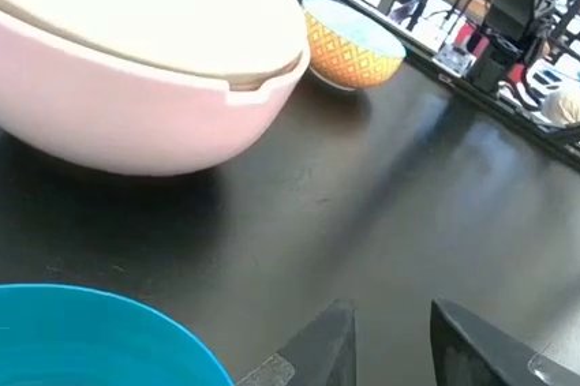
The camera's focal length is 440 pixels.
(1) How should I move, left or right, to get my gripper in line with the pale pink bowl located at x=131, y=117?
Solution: Easy: left.
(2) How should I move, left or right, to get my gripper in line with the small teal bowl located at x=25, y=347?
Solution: Easy: left.
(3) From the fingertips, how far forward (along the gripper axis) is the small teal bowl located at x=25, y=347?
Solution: That'd be 38 millimeters.
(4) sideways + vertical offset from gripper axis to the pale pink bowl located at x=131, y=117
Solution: Shift 107 millimeters left and 41 millimeters up.
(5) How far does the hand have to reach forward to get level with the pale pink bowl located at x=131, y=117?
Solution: Still 103 millimeters.
